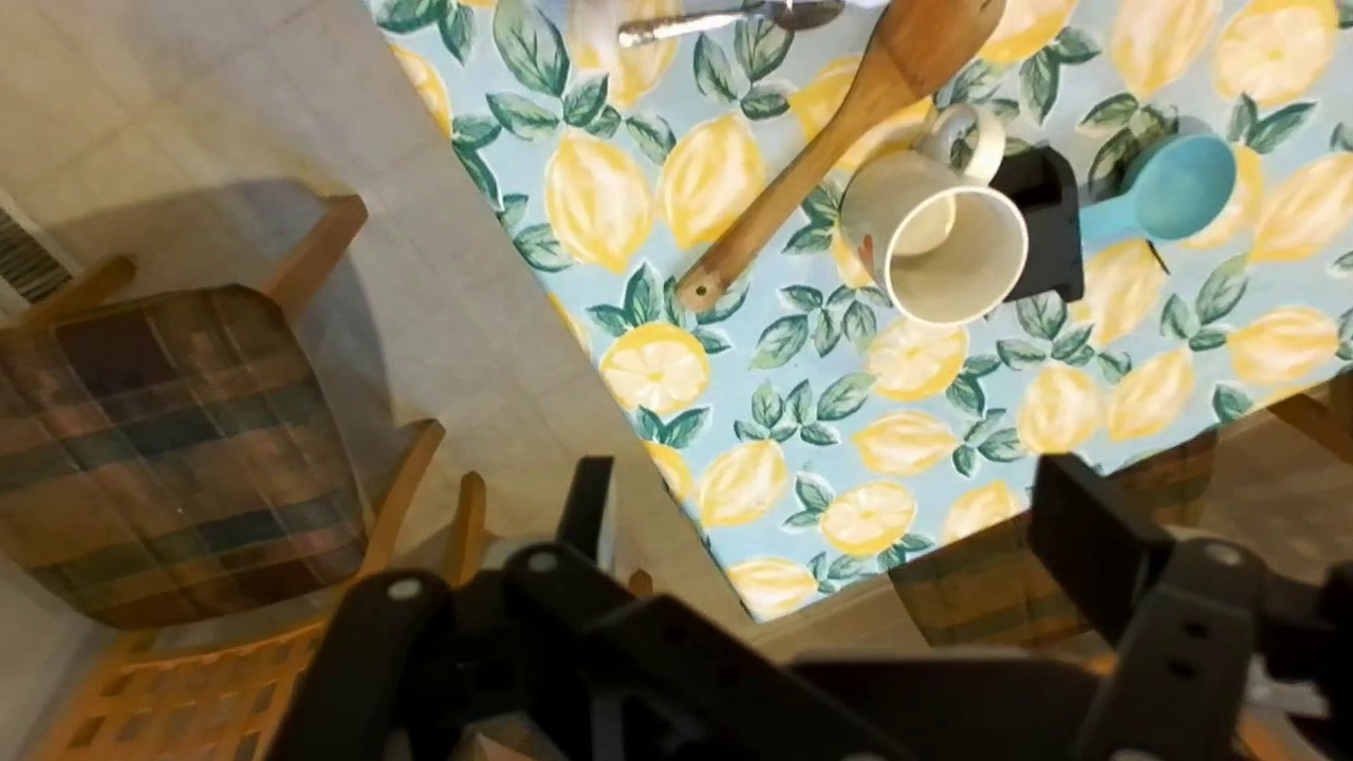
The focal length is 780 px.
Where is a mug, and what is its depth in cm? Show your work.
Position in the image: (937, 230)
Edges: (903, 152), (1005, 297)
Span in the image = √((1005 − 903)² + (297 − 152)²) = 177 px
Actual span ≈ 10.6 cm
Depth = focal length × actual span ÷ span in the image = 780 × 10.6 ÷ 177 = 46.7 cm
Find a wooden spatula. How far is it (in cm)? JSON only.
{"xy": [932, 33], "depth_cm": 45.2}
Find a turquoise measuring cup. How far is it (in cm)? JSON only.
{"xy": [1171, 199], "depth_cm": 51.8}
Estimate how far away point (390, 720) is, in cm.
8.5
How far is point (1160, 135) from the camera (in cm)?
51.6
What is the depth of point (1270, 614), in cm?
10.7
